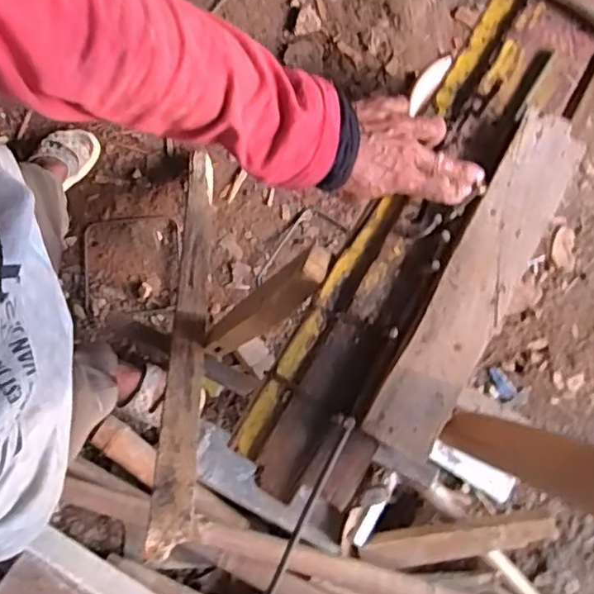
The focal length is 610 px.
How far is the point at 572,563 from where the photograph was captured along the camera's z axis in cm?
141.4

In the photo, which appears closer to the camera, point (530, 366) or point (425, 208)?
point (425, 208)

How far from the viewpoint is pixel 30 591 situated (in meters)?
1.12

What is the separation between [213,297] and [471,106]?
912 mm

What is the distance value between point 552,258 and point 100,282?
41.80 inches

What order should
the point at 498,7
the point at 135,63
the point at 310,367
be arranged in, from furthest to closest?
the point at 498,7 → the point at 310,367 → the point at 135,63

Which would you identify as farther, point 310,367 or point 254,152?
point 310,367

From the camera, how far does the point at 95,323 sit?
53.80 inches

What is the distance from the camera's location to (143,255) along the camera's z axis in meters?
1.40

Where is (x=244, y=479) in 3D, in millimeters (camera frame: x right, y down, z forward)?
(-114, 364, 1281)

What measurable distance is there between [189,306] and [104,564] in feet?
1.80

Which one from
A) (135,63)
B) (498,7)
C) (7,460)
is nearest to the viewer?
(135,63)

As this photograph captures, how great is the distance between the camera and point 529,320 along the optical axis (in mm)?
1470

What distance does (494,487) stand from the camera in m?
1.40

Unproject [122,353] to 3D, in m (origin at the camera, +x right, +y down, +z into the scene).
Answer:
(-0.397, 0.121, 1.352)

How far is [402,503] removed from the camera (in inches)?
54.19

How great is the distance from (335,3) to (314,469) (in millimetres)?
1281

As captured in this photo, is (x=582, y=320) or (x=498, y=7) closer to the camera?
(x=498, y=7)

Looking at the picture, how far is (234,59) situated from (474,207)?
0.27 metres

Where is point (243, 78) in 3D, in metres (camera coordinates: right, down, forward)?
(-0.037, -0.149, 0.395)

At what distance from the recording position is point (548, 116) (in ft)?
1.92

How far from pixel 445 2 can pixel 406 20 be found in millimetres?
140

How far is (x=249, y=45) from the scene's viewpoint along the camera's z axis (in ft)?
1.34
